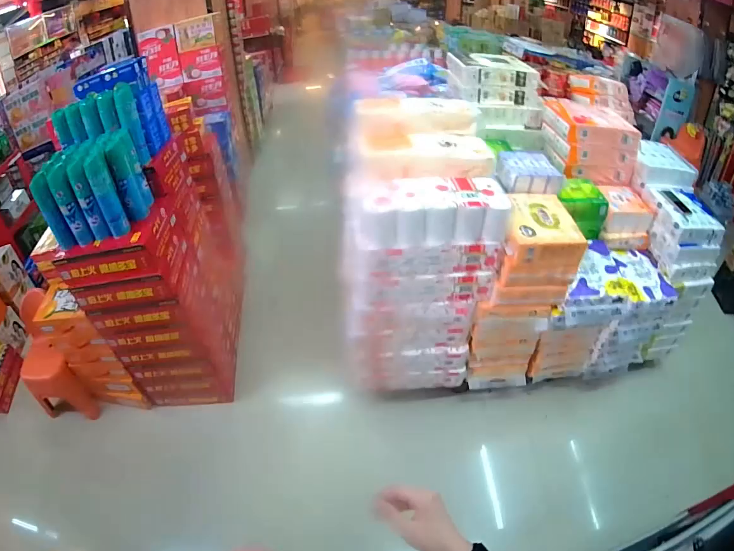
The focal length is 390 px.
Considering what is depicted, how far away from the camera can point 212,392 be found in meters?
1.603

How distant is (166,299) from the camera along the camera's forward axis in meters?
1.150

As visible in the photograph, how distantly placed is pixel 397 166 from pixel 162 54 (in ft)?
6.101

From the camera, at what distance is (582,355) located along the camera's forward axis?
4.917 feet

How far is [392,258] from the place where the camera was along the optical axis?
113.1 centimetres

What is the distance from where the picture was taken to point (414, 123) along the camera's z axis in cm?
124.0

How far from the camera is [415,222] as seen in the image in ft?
3.528

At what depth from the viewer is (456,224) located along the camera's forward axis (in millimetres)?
1095

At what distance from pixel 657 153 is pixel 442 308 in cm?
129.6

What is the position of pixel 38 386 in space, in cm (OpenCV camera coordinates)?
(-168.2, 52.4, 139.8)

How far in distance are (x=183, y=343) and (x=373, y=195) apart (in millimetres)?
891

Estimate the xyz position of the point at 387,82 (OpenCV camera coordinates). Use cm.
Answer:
(11.7, -111.7, 205.2)

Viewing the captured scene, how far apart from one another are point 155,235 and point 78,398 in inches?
45.76

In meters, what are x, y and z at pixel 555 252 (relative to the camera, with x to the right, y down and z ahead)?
(0.581, -0.078, 1.107)

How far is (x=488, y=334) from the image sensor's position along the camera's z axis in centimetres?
137.1

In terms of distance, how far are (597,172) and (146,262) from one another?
1747mm

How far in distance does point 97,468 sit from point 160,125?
1.592 meters

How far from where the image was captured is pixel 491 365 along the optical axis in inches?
59.54
